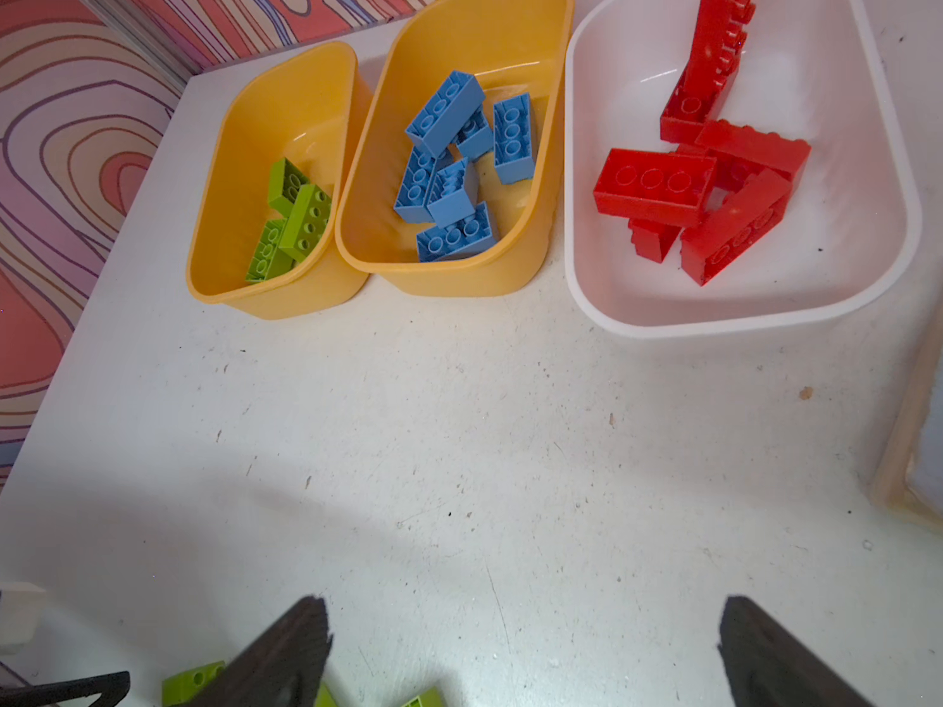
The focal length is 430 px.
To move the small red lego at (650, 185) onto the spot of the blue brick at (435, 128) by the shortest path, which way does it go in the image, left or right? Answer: left
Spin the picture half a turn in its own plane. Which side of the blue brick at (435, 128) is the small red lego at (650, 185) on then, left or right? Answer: left
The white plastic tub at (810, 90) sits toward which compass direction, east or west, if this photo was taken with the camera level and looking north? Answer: east
